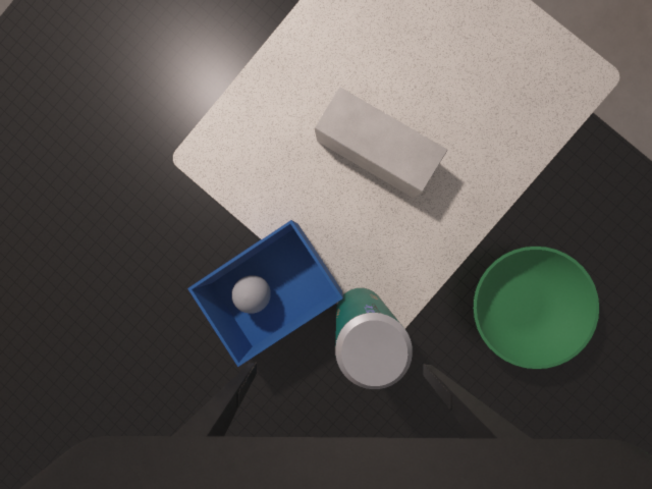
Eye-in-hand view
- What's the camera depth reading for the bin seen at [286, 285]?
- The depth of the bin seen at [286, 285] is 34.0 cm.
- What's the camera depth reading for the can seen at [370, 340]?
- The depth of the can seen at [370, 340] is 20.5 cm.
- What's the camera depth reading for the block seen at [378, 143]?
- The depth of the block seen at [378, 143] is 30.0 cm.
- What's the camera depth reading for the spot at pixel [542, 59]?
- The depth of the spot at pixel [542, 59] is 33.2 cm.
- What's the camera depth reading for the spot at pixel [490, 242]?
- The depth of the spot at pixel [490, 242] is 33.5 cm.
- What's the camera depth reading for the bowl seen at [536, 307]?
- The depth of the bowl seen at [536, 307] is 32.9 cm.
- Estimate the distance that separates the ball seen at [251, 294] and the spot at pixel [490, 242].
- The Euclidean distance from the ball seen at [251, 294] to the spot at pixel [490, 242] measures 26.5 cm.
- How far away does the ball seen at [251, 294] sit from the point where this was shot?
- From the lens, the ball seen at [251, 294] is about 30.2 cm away.
